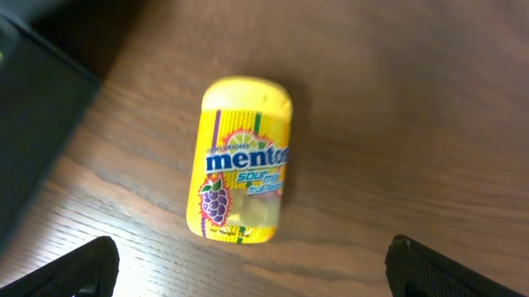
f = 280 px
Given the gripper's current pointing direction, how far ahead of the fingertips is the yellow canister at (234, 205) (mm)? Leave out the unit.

55

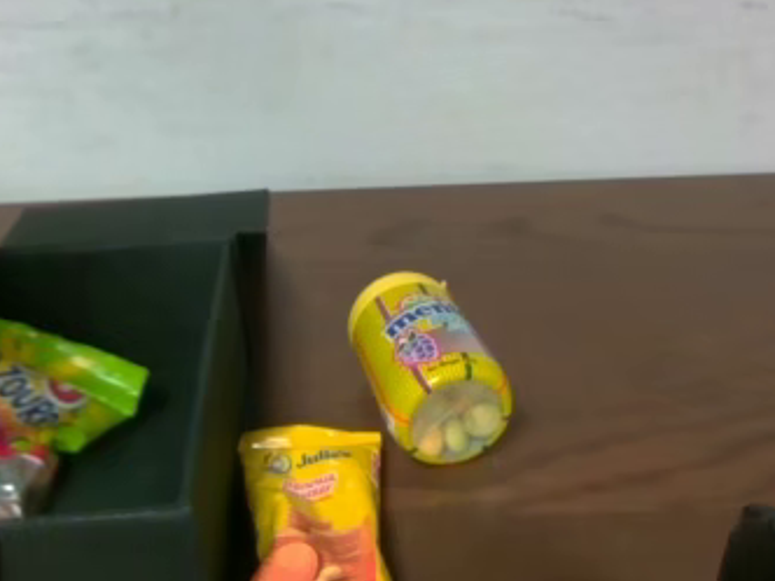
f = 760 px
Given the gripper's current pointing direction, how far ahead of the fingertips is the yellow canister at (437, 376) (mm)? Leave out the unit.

197

